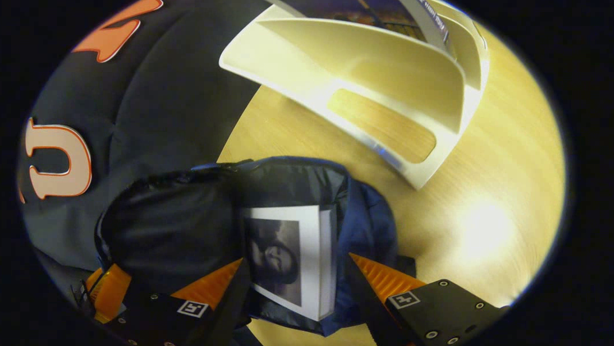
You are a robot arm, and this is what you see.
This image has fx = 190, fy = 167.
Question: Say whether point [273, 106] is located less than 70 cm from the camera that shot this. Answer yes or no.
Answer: yes

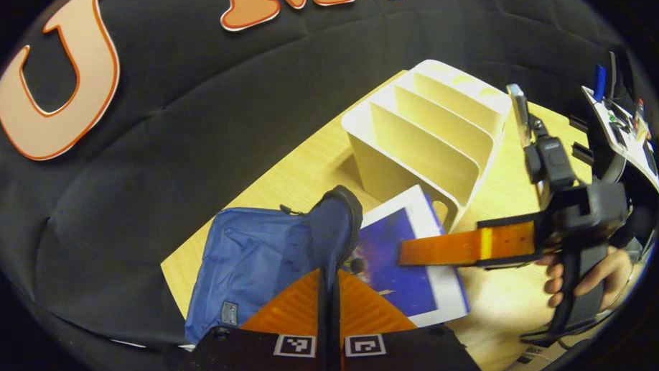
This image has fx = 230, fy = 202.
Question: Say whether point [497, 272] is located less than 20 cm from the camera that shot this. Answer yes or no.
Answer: no

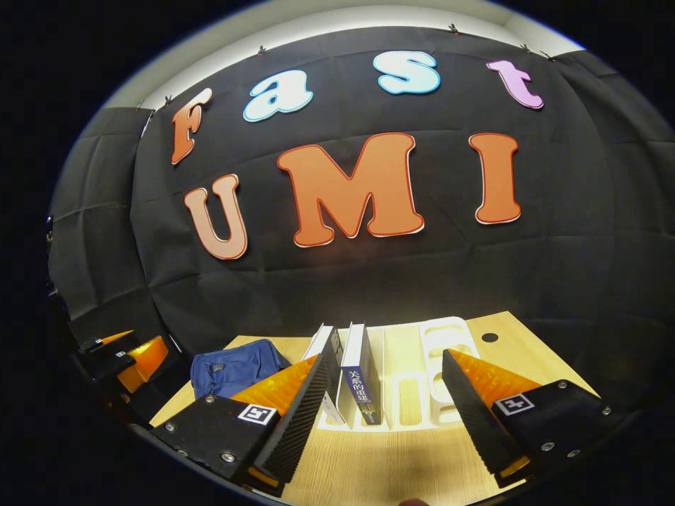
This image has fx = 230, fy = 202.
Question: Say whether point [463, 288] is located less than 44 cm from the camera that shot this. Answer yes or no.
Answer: no

